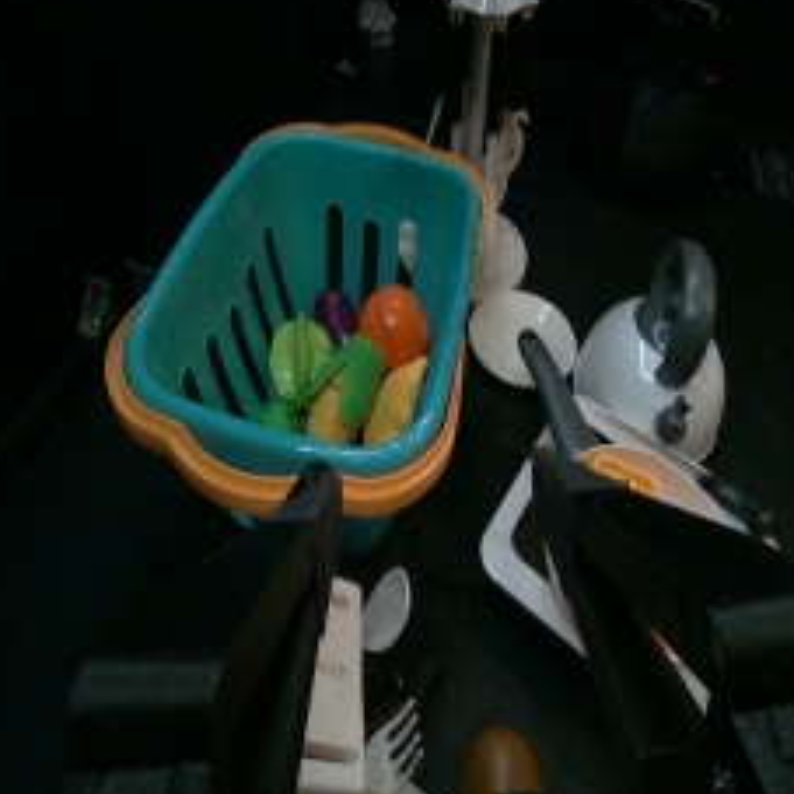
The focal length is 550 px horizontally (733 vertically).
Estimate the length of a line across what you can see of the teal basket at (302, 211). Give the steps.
Actual size ≈ 16.8 cm
Edges: (165, 265), (461, 333)
Size in the image = √((461 − 165)² + (333 − 265)²) = 304 px
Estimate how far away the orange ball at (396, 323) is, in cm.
40.1
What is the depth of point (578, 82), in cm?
77.5
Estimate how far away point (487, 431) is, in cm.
42.8
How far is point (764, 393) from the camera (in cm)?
47.7
